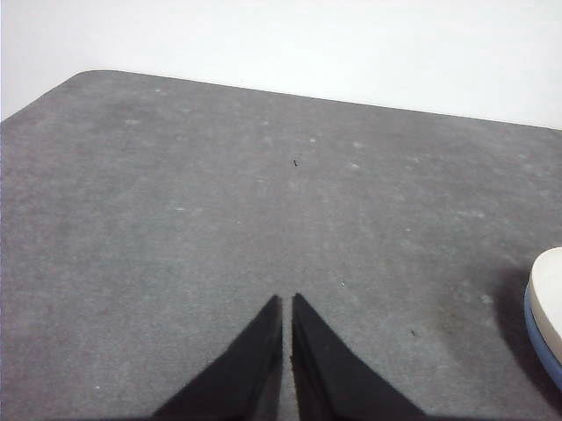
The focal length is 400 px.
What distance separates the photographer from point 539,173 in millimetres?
570

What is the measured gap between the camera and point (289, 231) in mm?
363

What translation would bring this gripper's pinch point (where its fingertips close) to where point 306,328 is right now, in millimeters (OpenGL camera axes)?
(3, 1, 25)

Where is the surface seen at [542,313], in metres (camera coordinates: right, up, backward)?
(0.159, -0.064, -0.251)

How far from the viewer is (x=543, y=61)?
701 mm

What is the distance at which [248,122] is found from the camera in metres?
0.576

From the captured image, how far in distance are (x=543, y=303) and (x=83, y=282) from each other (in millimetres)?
306

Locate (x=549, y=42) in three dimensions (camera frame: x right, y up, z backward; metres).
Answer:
(0.447, 0.288, -0.681)

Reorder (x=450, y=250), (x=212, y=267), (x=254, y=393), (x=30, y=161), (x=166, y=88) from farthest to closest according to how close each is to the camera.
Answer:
(x=166, y=88), (x=30, y=161), (x=450, y=250), (x=212, y=267), (x=254, y=393)

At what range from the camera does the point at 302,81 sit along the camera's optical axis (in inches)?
27.84

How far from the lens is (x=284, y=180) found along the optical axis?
0.446 m

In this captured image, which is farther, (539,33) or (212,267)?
(539,33)

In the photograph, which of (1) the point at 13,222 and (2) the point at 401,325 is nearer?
(2) the point at 401,325

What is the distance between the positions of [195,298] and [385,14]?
1.878ft

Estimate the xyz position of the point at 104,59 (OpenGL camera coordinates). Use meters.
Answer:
(-0.309, 0.256, -0.674)

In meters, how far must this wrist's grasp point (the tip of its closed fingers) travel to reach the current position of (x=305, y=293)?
0.180

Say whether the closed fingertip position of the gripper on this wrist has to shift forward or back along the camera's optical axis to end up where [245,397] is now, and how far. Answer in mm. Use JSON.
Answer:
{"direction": "back", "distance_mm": 51}

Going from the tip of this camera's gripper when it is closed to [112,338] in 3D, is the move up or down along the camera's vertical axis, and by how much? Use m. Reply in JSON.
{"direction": "down", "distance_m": 0.049}

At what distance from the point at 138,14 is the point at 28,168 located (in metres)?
0.367

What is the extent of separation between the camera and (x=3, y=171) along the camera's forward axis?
0.382 m

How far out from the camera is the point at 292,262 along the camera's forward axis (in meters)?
0.327

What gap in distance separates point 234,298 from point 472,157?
455 mm

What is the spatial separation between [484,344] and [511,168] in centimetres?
37.4

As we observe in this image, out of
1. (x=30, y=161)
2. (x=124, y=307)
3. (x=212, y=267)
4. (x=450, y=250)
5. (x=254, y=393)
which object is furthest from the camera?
(x=30, y=161)

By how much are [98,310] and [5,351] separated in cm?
5.3

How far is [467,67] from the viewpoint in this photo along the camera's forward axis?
0.702 meters

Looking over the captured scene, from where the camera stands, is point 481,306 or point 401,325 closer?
point 401,325
